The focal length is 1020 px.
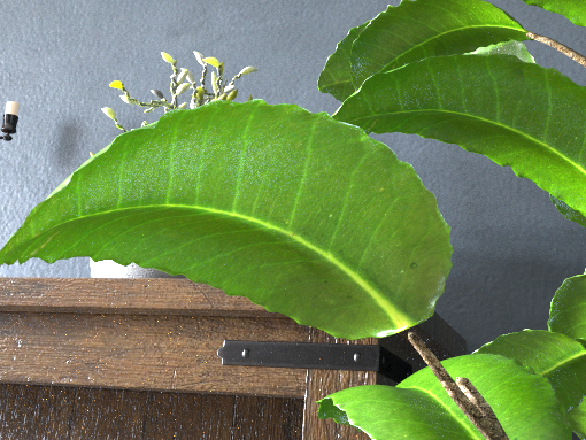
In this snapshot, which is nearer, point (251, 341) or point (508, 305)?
point (251, 341)

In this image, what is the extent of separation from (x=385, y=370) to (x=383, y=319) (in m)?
0.66

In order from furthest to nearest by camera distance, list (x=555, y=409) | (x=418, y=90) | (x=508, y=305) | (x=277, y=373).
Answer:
(x=508, y=305), (x=277, y=373), (x=418, y=90), (x=555, y=409)

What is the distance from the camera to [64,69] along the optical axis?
2.01 m

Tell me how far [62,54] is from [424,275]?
158 cm

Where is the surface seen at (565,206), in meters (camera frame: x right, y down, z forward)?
(0.30, -0.02, 1.14)

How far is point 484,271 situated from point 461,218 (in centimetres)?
10

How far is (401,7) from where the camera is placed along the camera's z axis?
41.3 inches

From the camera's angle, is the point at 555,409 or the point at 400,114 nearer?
the point at 555,409

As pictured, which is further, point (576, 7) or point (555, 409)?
point (576, 7)

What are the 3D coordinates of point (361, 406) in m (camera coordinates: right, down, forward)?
(0.05, 0.13, 0.70)

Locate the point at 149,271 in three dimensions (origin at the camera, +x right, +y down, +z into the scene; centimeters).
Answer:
(-20, 7, 143)

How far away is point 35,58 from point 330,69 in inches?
40.8

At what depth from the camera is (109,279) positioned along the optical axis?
4.31 ft

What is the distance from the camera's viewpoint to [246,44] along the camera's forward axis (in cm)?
189

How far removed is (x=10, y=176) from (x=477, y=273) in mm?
930

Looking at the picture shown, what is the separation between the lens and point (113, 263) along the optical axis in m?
1.45

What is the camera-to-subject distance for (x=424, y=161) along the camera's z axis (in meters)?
1.72

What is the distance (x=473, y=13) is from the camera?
1.03m

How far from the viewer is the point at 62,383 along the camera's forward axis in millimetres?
1346

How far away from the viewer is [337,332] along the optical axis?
2.03 feet

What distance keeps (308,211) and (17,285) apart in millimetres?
891

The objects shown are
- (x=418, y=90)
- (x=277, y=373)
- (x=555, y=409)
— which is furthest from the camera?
(x=277, y=373)
